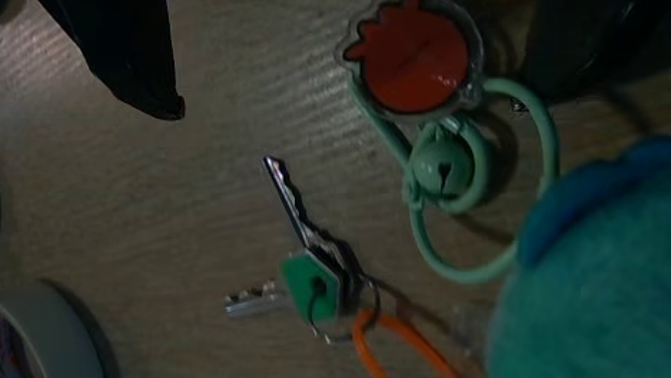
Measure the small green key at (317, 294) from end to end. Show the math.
Physical size ~ 1.9 cm
Edge pixels: (301, 254), (328, 318)
Size in pixels = sqrt((328 - 301)**2 + (318 - 254)**2) = 69 px
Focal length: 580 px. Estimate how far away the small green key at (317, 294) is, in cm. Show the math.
Depth = focal length * physical size / size in pixels = 580 * 1.9 / 69 = 16.0 cm
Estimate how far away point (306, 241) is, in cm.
16.0
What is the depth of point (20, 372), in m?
0.29
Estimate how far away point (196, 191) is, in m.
0.19
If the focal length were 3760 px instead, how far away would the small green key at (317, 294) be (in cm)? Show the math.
Depth = focal length * physical size / size in pixels = 3760 * 1.9 / 69 = 103.5 cm
